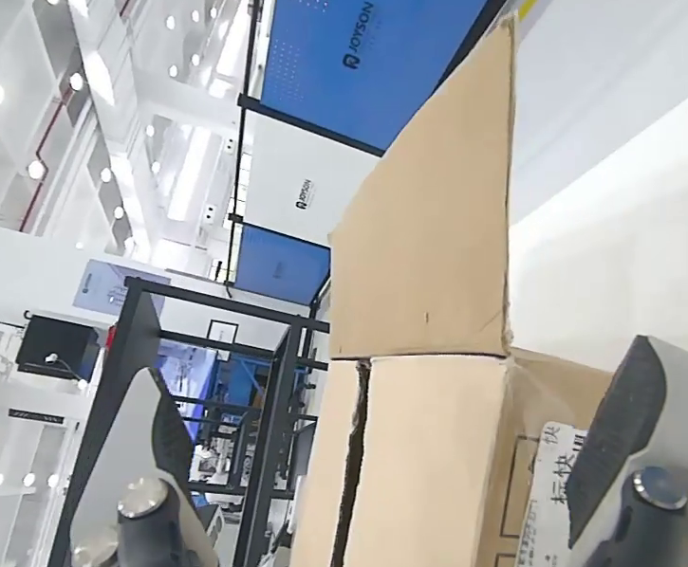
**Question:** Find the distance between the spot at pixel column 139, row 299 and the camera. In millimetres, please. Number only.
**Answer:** 966

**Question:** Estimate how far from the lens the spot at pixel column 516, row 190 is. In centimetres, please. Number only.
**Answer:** 182.5

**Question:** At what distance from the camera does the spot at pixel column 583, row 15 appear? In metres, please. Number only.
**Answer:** 1.633

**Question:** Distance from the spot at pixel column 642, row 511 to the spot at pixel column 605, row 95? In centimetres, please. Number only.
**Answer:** 166.1

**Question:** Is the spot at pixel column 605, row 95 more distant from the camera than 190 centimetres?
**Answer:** No

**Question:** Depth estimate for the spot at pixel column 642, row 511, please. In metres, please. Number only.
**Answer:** 0.063

